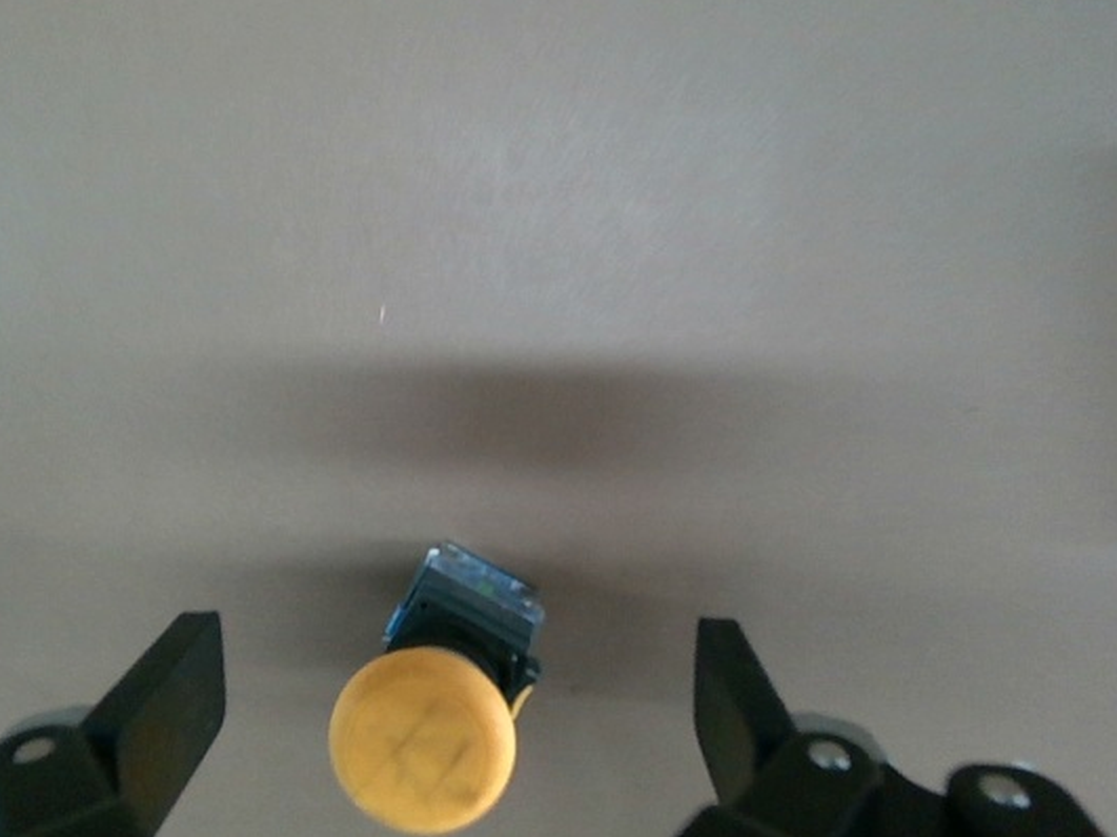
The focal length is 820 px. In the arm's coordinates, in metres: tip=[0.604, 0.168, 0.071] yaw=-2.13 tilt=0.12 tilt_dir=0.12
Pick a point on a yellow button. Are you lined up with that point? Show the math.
Yellow button: at (428, 743)
Going straight down, the gripper lands at: (500, 541)
Offset right in the picture: about -0.007 m
Offset up in the picture: about -0.019 m
Picture right, in the arm's axes = (cos(yaw), sin(yaw)) = (cos(-2.13), sin(-2.13)) = (-0.531, -0.848)
Picture up, in the arm's axes = (-sin(yaw), cos(yaw)) = (0.848, -0.531)
Move = offset right * picture right + offset up * picture up = -0.007 * (-0.531, -0.848) + (-0.019) * (0.848, -0.531) = (-0.012, 0.016) m
New position = tip + move = (0.604, 0.168) + (-0.012, 0.016) = (0.592, 0.184) m
Distance to move = sqrt((-0.012)^2 + 0.016^2) = 0.02000 m
Lined up (within 0.02 m)? 0.02000 >= 0.02, so no
